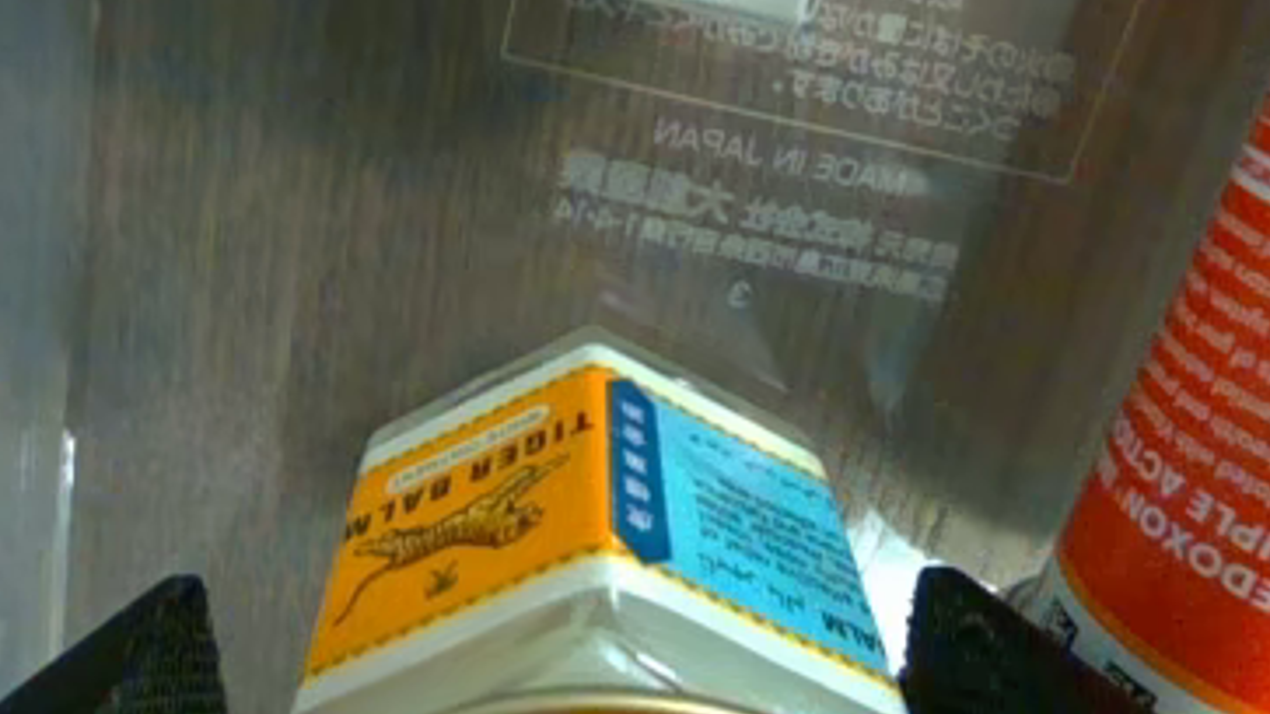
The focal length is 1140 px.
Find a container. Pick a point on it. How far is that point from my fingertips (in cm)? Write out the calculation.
Where the fingertips would meet: at (564, 632), depth ~ 9.5 cm
Container: at (596, 554), depth ~ 7.3 cm
Ahead = object depth - fingertip depth = 7.3 - 9.5 = -2.2 cm
Right of the fingertips ~ 0.2 cm
Down from the fingertips ~ -1.3 cm
Straight-line distance = sqrt(ahead**2 + right**2 + down**2) = sqrt((-2.2)**2 + 0.2**2 + (-1.3)**2) = 2.6 cm
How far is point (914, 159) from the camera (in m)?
0.096
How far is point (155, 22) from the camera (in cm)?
9.3
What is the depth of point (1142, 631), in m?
0.081
